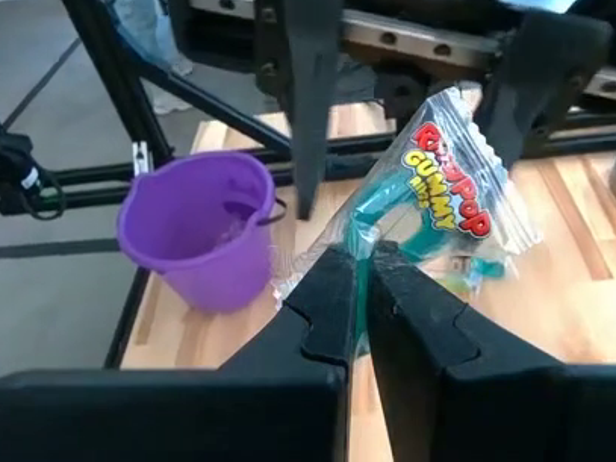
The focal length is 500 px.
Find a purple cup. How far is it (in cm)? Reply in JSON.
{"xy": [192, 227], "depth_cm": 60.1}
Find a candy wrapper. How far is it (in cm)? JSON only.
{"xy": [435, 202], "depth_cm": 10.1}
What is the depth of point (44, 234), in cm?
203.9
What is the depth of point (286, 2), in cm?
15.0
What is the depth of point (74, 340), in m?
1.612
